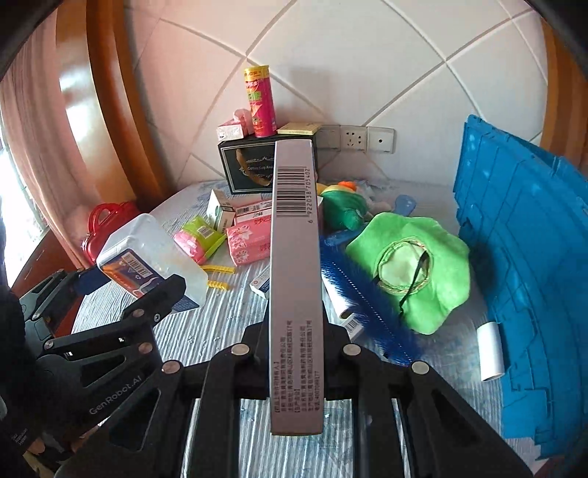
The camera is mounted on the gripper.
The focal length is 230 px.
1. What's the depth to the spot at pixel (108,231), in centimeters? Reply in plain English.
Close to 64.0 centimetres.
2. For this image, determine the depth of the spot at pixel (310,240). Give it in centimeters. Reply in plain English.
About 7.7 centimetres from the camera.
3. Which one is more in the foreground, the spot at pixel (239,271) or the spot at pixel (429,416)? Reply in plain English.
The spot at pixel (429,416) is closer.
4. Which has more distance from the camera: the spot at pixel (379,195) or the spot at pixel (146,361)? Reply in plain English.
It's the spot at pixel (379,195).
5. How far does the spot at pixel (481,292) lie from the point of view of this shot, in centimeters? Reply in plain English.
Depth: 34.5 centimetres.
